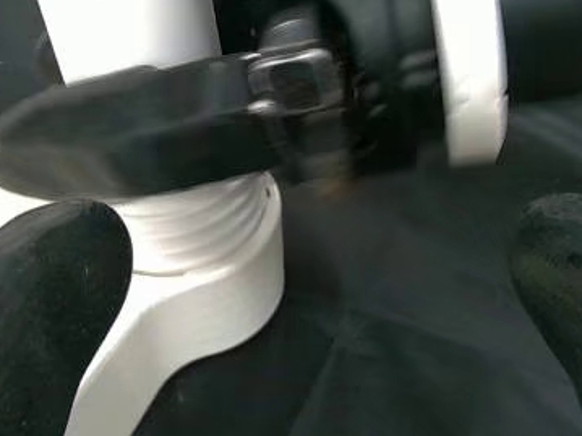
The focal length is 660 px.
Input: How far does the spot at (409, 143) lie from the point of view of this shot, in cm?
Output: 12.4 cm
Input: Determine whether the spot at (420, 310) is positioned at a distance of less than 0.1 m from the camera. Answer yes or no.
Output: no
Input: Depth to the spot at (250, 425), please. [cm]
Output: 18.0 cm
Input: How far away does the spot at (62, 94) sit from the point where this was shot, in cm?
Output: 12.3 cm
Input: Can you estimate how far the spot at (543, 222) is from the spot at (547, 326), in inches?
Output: 0.6 in
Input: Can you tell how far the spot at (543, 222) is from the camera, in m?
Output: 0.093 m
